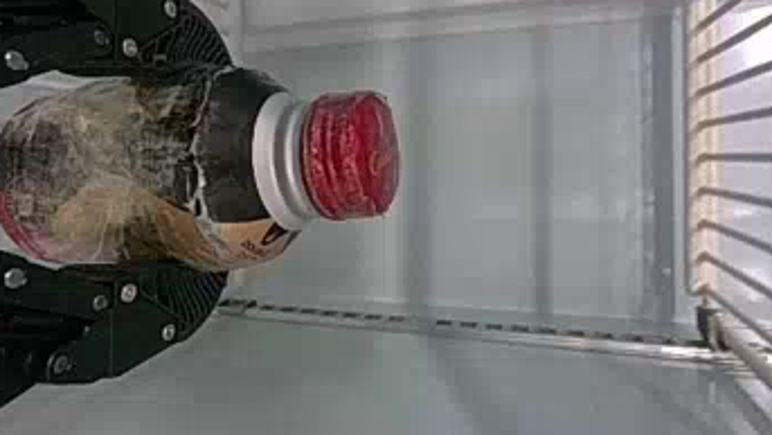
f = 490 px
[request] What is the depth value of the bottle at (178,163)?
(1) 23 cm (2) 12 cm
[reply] (2) 12 cm
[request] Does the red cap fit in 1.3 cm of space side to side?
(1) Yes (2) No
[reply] (2) No
